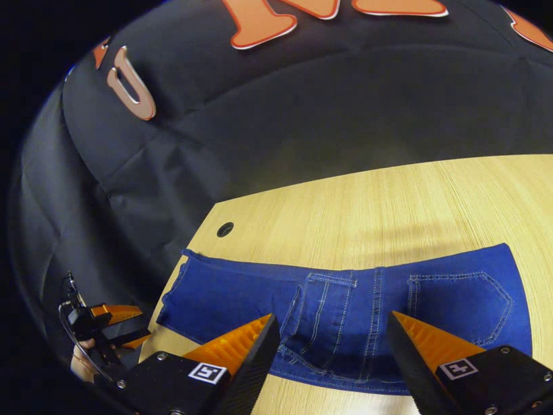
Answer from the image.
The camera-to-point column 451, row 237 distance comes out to 0.251 m.
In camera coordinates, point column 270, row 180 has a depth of 0.599 m.
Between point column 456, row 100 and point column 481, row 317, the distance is 0.404 m.
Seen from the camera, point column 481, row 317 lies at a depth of 0.118 m.
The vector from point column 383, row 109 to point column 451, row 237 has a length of 0.287 m.
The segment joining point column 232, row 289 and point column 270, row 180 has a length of 0.338 m.
